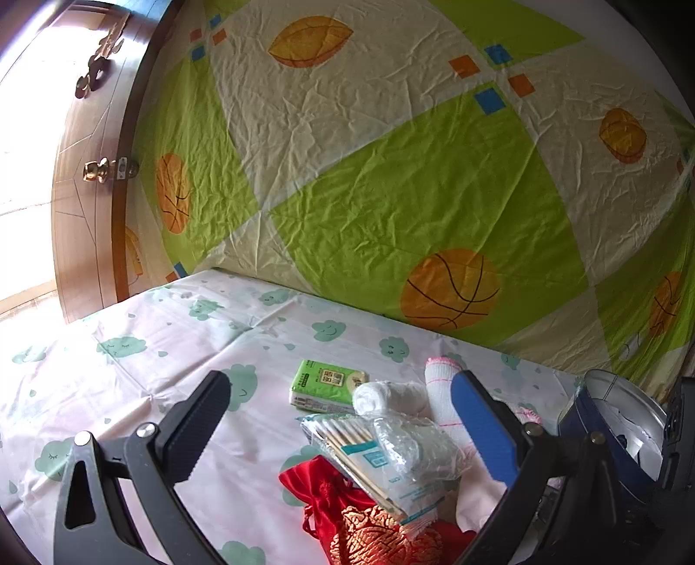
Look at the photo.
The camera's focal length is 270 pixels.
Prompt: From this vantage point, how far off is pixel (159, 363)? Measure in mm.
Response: about 227 mm

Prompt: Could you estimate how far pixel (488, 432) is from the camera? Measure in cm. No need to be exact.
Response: about 7 cm

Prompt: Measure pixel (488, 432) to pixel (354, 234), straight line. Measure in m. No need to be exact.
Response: about 0.34 m

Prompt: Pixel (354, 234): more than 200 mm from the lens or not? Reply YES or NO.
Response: YES

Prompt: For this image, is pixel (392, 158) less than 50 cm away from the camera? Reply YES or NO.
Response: YES

